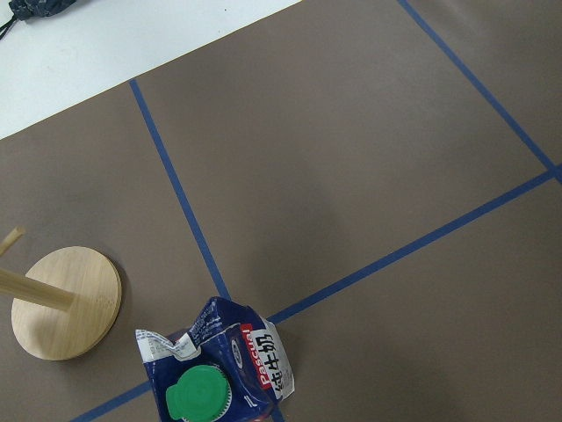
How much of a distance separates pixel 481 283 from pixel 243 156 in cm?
31.1

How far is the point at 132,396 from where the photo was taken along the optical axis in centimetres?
42.7

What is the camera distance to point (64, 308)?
0.451 metres

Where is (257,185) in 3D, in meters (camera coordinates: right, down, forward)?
(-0.029, -0.035, 0.503)

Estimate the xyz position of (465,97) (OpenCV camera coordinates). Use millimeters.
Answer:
(234, -147, 517)

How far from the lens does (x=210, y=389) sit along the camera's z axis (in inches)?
9.37

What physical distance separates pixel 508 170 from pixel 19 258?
0.596 m

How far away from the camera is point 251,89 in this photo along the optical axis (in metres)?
0.558

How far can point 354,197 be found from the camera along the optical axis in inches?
19.01

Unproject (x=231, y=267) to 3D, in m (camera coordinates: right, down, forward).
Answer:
(-0.057, 0.062, 0.467)

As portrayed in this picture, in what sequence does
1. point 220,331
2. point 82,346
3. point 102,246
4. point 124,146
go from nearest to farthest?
point 220,331 < point 82,346 < point 102,246 < point 124,146

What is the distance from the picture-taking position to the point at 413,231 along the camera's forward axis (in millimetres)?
460

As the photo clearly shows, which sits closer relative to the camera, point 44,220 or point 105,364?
point 105,364

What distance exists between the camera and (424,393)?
0.399 m

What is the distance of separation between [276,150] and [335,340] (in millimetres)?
239

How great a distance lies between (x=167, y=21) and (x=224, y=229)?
0.426 m

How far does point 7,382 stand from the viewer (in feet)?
1.460

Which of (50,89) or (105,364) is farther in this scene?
(50,89)

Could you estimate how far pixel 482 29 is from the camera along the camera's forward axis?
55.4 centimetres

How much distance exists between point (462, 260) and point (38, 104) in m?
0.666

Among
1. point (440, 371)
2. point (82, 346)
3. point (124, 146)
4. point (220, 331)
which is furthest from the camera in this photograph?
point (124, 146)

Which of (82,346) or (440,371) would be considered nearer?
(440,371)

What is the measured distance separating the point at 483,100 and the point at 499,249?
0.195 meters
